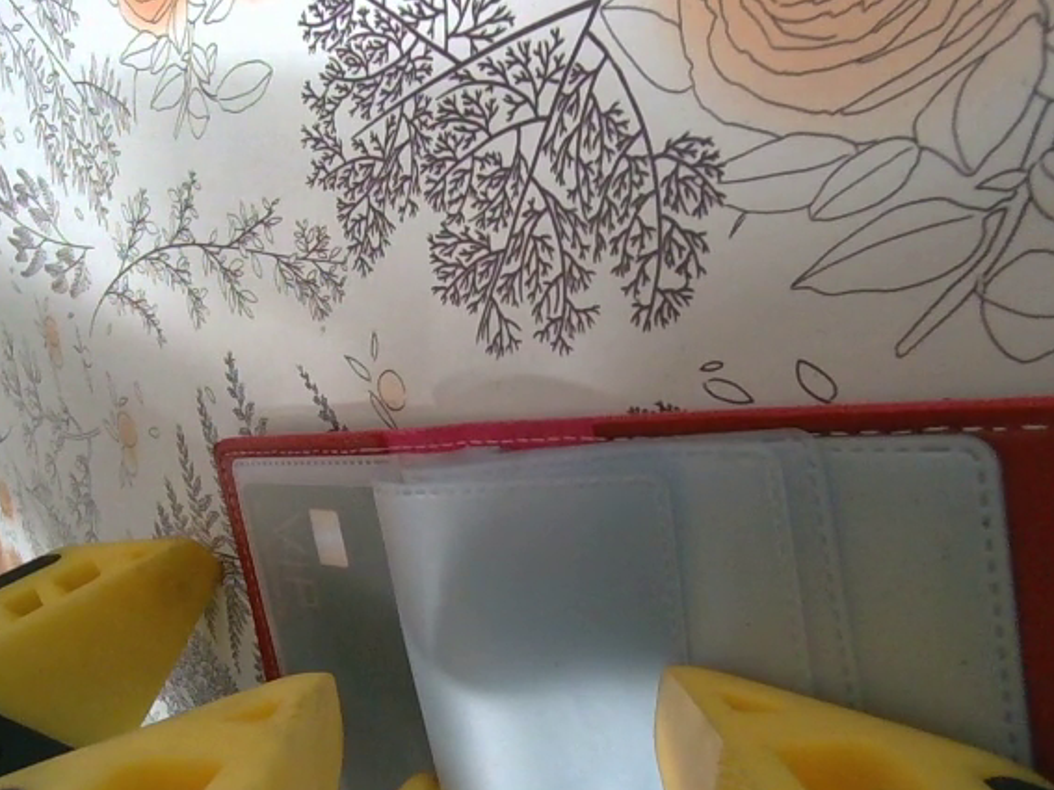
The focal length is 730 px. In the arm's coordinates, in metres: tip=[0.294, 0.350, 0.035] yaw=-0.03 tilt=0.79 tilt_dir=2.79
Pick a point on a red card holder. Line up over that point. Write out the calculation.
Red card holder: at (1032, 435)
Where the gripper would land: (567, 660)
Gap right in the image ≈ 0.049 m
Gap up in the image ≈ 0.038 m
Image right, in the arm's axes = (cos(yaw), sin(yaw)) = (cos(-0.03), sin(-0.03)) = (1.000, -0.030)
Image up, in the arm's axes = (-sin(yaw), cos(yaw)) = (0.030, 1.000)
Move = gap right × image right + gap up × image up = 0.049 × (1.000, -0.030) + 0.038 × (0.030, 1.000) = (0.050, 0.037) m
New position = tip + move = (0.294, 0.350) + (0.050, 0.037) = (0.344, 0.387) m
Distance to move = √(0.050² + 0.037²) = 0.062 m
Lined up to begin with (within 0.02 m)? 0.062 ≥ 0.02, so no
